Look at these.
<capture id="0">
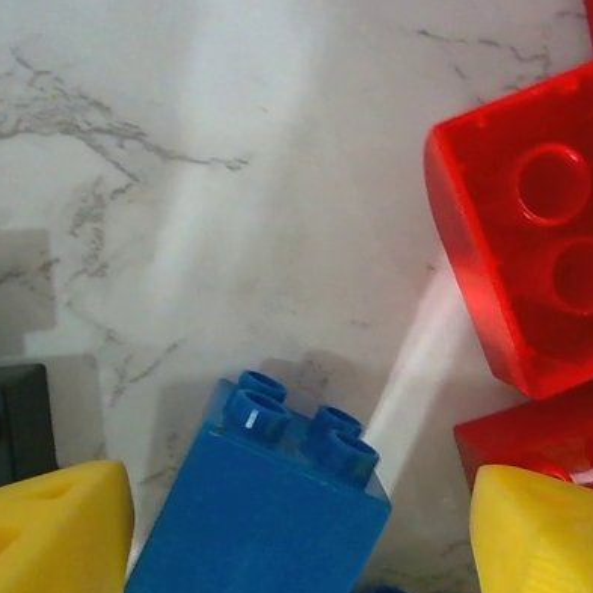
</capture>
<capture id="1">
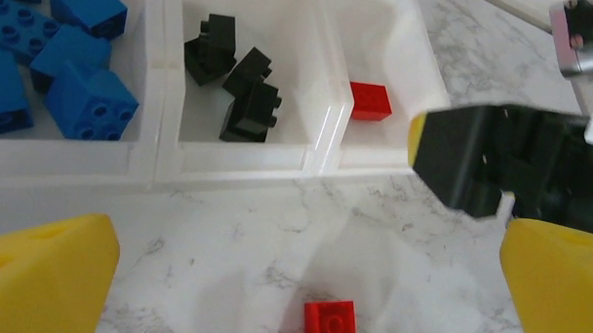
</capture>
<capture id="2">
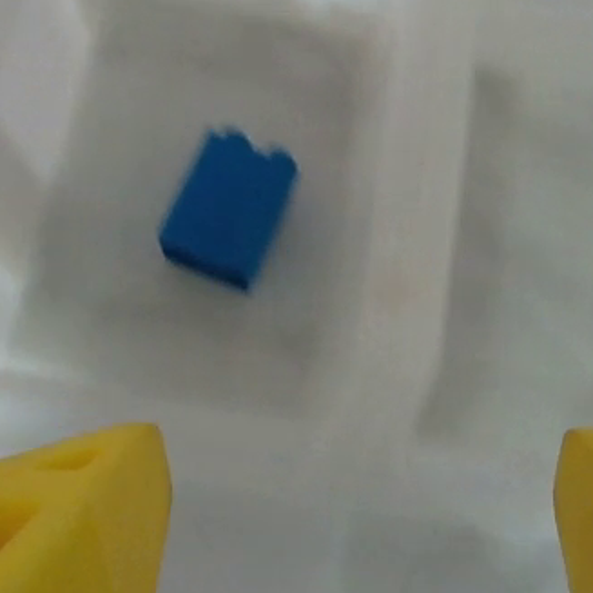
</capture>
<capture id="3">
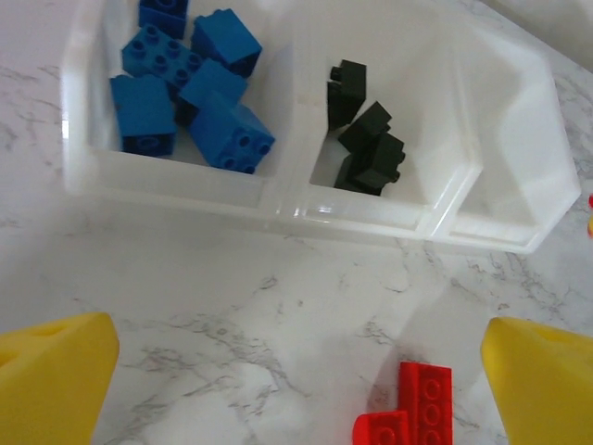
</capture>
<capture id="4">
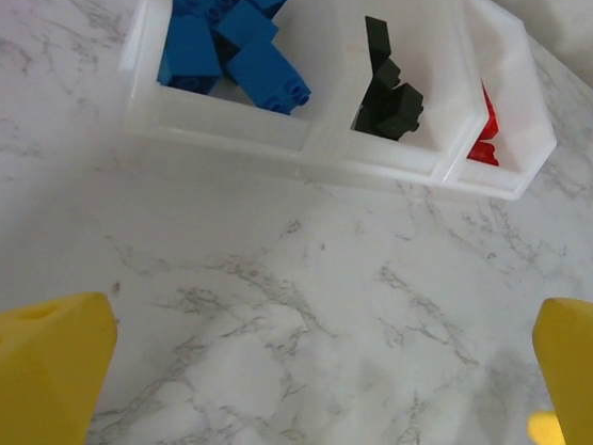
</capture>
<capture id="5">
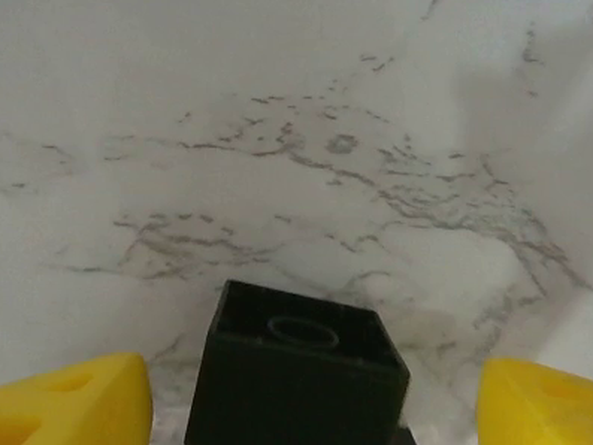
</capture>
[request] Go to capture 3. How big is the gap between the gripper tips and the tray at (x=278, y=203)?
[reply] Measured from the fingertips, the tray at (x=278, y=203) is 13.8 centimetres away.
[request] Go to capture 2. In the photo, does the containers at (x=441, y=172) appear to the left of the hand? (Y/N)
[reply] N.
